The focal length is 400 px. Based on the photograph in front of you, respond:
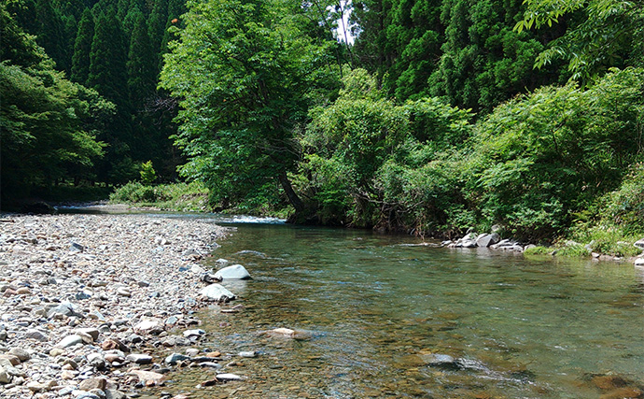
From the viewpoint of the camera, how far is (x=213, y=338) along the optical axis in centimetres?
346

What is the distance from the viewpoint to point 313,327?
3840mm

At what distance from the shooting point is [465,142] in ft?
41.9

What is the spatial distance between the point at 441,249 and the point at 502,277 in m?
3.40

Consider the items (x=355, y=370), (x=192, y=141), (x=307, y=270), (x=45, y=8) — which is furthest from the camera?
(x=45, y=8)

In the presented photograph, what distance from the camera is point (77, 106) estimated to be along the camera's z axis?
2875 centimetres

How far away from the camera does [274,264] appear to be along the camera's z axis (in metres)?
7.07

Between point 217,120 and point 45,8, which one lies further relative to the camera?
point 45,8

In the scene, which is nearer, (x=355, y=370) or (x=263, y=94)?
(x=355, y=370)

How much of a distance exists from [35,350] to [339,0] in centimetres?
2537

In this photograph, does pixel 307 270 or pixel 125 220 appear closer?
pixel 307 270

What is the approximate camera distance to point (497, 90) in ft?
52.0

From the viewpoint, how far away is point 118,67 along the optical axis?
141 ft

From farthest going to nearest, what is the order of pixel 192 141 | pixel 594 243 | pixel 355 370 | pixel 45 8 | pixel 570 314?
pixel 45 8
pixel 192 141
pixel 594 243
pixel 570 314
pixel 355 370

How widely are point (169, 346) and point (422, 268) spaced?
4.58m

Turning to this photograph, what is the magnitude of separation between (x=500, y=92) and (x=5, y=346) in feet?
55.1

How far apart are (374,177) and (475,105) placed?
22.3ft

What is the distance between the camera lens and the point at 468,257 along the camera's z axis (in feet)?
26.4

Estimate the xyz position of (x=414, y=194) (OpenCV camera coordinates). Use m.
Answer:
(2.77, -0.14, 11.90)

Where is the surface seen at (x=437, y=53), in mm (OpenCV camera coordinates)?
(5895, -7447, 20422)

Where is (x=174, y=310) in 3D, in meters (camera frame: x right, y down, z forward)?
(-1.54, 1.15, 4.15)

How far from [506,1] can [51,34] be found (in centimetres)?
4446

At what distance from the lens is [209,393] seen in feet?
8.27
